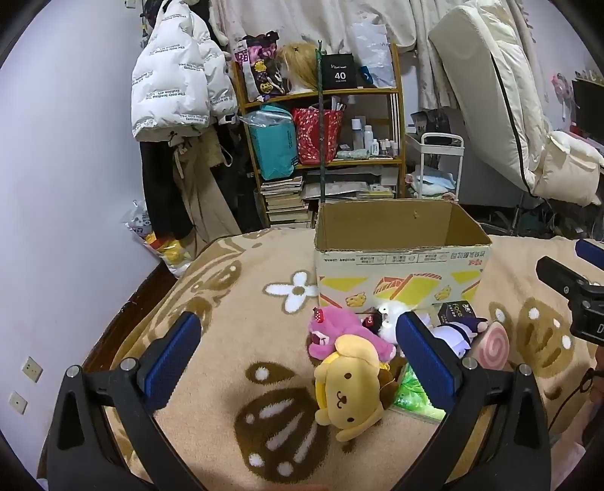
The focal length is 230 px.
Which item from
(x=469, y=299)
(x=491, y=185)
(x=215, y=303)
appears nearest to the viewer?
(x=469, y=299)

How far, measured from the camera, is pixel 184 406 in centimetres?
22.1

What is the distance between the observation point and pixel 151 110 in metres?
0.524

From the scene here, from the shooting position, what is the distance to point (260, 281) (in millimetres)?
408

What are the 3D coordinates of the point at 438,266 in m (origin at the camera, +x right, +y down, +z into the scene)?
(0.175, 0.025, 0.254)

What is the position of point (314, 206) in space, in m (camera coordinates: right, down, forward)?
(0.079, -0.195, 1.140)

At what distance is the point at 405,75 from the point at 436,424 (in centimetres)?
138.4

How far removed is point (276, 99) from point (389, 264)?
0.903 metres

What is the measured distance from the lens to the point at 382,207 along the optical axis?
373 mm

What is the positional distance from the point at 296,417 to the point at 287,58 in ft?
3.805

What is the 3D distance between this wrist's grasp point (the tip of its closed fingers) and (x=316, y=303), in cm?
22.6

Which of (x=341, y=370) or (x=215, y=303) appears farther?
(x=215, y=303)

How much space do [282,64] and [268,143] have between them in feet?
1.327

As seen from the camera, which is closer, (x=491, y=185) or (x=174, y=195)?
(x=174, y=195)

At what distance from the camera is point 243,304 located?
0.368m

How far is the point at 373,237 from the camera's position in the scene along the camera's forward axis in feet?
1.322

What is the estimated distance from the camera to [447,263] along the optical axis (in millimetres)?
250

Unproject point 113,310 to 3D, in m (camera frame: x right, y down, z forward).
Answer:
(-0.916, 0.317, 0.847)

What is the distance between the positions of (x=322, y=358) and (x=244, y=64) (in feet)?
3.436

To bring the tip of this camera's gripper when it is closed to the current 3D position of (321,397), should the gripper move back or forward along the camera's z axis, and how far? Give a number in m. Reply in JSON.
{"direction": "forward", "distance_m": 0.072}

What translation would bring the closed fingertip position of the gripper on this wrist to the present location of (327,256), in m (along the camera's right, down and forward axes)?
(0.033, -0.023, 0.138)

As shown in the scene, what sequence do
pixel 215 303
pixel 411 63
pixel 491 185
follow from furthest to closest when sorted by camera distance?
pixel 491 185
pixel 411 63
pixel 215 303

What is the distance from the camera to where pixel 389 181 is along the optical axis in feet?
3.459

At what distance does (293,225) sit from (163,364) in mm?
1117

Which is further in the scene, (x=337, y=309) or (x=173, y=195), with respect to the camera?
(x=173, y=195)

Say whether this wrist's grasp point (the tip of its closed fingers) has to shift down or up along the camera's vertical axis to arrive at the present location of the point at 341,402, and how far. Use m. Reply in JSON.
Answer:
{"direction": "down", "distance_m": 0.114}

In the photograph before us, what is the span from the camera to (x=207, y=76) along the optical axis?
2.170ft
